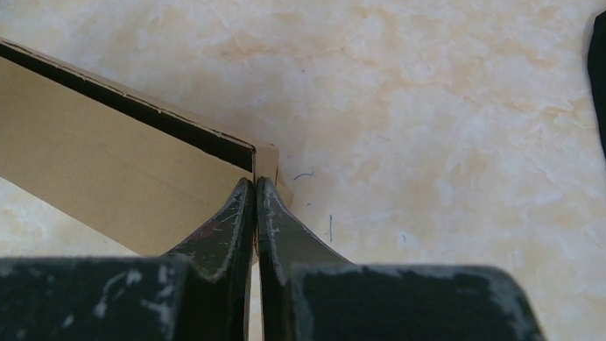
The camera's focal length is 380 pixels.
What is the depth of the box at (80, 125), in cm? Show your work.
Physical size ≈ 7.2 cm
Edges: (50, 204), (100, 77)
Apparent size = √((100 - 50)² + (204 - 77)²) = 136 px
Depth = focal length · physical size / apparent size = 380 · 7.2 / 136 = 20.1 cm
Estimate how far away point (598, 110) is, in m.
0.346
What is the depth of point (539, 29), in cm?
37.2
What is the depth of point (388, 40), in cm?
38.8
